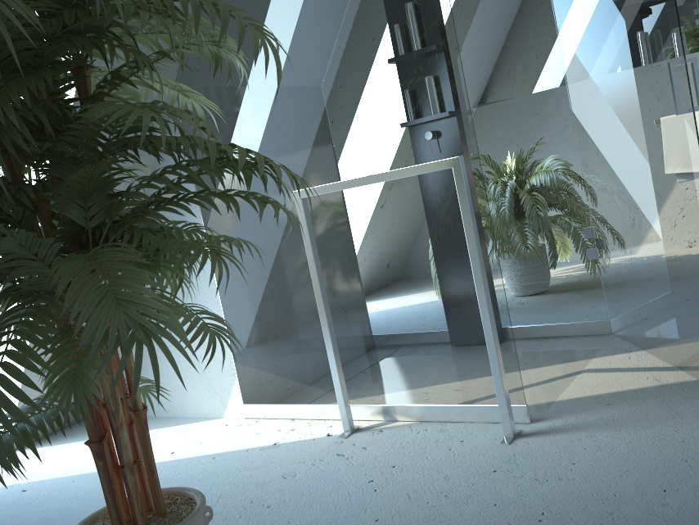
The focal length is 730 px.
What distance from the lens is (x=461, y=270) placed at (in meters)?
2.31

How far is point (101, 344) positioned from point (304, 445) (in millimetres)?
1568

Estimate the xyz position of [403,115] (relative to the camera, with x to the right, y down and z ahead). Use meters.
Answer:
(0.17, -0.47, 2.31)

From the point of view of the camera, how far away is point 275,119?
2.60 metres

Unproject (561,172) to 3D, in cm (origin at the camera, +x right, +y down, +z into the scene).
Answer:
(90, -38, 308)

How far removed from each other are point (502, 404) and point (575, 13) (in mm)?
1529

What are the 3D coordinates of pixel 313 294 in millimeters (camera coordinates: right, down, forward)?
(-133, 117, 2666)

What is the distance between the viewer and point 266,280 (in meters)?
2.78

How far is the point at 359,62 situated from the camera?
2364mm

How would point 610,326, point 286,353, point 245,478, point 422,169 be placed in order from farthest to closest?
point 610,326 > point 286,353 > point 245,478 > point 422,169

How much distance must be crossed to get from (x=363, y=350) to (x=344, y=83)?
3.06ft

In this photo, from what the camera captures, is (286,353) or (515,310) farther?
(515,310)

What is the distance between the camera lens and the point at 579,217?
3.07 m

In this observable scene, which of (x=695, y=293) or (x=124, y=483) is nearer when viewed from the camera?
(x=124, y=483)

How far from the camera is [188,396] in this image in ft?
10.4

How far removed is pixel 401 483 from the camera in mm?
2043

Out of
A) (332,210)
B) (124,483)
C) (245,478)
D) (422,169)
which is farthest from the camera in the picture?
(332,210)

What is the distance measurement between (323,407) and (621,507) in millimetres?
1293

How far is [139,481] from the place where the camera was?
1.55m

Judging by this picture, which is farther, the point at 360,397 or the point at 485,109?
the point at 485,109

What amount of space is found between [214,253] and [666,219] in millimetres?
1655

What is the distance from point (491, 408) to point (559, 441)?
288 mm

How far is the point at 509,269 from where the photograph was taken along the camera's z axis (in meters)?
3.30
